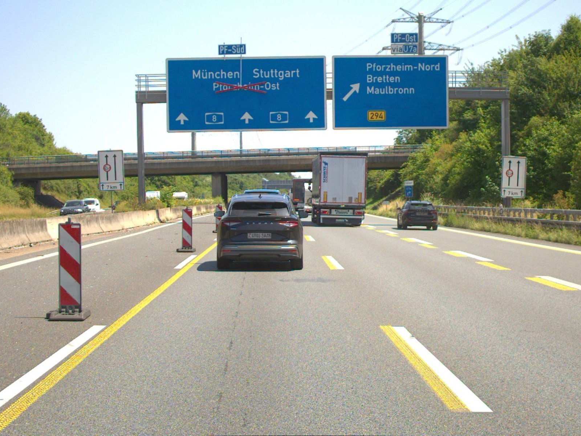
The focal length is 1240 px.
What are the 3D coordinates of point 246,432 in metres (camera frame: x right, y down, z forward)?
(-0.28, 1.37, 8.01)

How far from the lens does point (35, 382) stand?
1024cm

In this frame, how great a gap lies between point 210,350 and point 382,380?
103 inches

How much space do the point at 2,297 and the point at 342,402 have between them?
10605mm

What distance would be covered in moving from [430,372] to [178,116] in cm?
6171

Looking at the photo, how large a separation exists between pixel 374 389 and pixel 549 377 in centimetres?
170

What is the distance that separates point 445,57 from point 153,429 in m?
65.8

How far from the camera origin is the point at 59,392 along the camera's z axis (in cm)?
971

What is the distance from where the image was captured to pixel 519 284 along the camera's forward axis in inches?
886

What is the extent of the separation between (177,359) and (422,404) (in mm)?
3321

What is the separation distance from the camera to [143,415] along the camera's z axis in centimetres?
869

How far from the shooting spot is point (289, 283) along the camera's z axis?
2205 centimetres

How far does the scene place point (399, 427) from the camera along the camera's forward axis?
834cm

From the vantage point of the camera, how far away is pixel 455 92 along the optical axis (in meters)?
72.5

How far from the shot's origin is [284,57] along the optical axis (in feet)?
237

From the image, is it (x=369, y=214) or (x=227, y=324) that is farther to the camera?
(x=369, y=214)

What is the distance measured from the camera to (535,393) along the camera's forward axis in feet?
32.4

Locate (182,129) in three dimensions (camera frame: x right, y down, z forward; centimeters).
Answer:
(-627, -507, 7234)

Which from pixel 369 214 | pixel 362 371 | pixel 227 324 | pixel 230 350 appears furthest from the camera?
pixel 369 214

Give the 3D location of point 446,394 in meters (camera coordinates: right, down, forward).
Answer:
(1.22, 1.37, 9.74)

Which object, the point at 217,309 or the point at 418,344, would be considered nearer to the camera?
the point at 418,344

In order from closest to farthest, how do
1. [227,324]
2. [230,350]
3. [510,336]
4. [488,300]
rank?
[230,350] → [510,336] → [227,324] → [488,300]

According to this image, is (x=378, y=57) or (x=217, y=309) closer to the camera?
(x=217, y=309)
